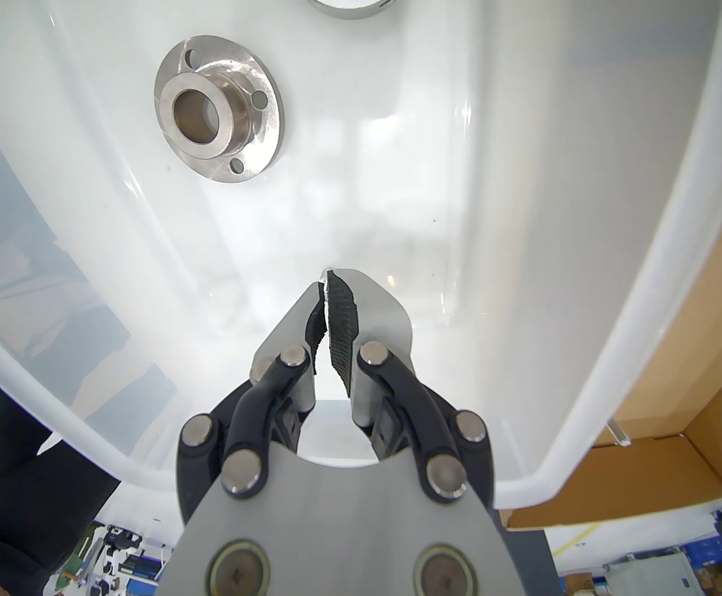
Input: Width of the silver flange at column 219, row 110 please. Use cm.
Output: Around 4.8 centimetres
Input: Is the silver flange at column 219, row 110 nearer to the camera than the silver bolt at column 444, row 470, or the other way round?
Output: The silver bolt
